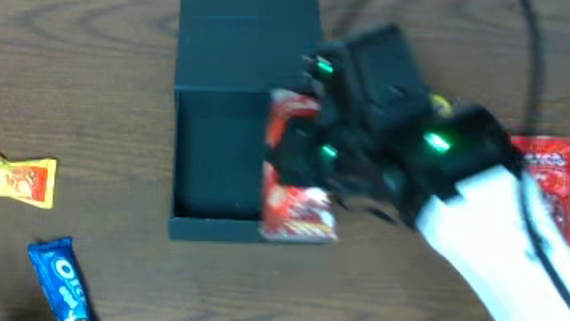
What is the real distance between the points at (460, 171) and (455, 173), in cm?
0.3
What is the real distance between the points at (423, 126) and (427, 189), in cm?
4.7
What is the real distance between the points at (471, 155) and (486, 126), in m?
0.025
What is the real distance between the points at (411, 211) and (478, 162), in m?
0.054
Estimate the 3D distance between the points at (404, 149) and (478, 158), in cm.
4.6
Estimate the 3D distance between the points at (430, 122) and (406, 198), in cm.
5.3
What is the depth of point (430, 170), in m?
0.466
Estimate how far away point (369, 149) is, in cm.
51.5
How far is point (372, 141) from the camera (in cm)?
50.5
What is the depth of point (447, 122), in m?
0.480
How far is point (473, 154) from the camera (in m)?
0.469
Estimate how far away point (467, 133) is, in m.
0.476
